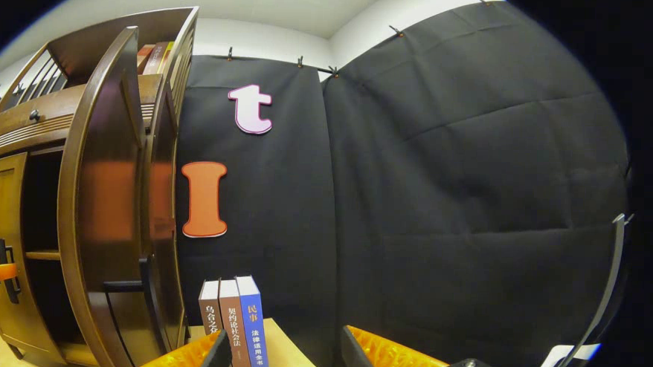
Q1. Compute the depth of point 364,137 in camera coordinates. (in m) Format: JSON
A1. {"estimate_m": 1.017}

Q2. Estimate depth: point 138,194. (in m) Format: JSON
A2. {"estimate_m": 0.290}

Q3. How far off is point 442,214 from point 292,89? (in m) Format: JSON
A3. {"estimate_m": 0.946}

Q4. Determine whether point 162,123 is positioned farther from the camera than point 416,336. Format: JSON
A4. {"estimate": false}

